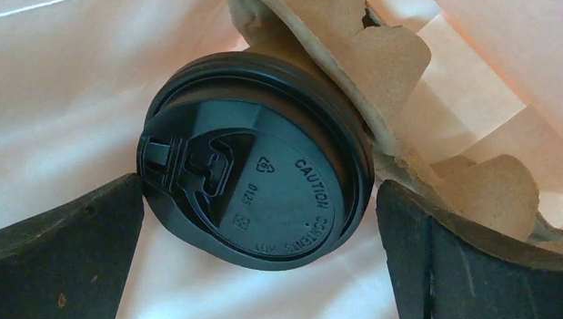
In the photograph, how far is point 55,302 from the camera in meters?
0.092

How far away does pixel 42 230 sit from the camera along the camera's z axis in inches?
3.57

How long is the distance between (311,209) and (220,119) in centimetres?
4.2

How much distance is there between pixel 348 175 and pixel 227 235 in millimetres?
51

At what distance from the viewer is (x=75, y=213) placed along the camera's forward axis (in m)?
0.102

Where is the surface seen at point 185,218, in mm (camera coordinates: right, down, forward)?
(-36, 22, 146)

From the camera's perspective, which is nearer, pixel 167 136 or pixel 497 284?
pixel 497 284

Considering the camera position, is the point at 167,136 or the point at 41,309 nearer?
the point at 41,309

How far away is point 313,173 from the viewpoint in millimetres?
124

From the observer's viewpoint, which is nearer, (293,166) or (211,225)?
(293,166)

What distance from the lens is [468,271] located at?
0.079m

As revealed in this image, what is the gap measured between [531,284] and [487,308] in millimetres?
15

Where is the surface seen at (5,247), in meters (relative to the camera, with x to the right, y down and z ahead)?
(-0.057, 0.018, 0.080)

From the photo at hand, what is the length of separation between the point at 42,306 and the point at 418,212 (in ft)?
0.307

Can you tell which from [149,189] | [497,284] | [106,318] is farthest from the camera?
[149,189]

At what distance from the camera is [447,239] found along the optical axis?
89 mm

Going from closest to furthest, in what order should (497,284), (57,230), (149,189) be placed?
(497,284) → (57,230) → (149,189)

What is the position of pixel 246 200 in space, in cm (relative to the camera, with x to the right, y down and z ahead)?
(-1.2, 1.4, 13.7)

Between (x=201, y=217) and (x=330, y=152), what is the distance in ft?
0.185

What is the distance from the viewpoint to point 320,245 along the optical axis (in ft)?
0.451

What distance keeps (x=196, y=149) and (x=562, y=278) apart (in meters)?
0.105

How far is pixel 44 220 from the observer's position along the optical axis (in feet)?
0.320

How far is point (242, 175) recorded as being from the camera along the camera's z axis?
0.435 ft
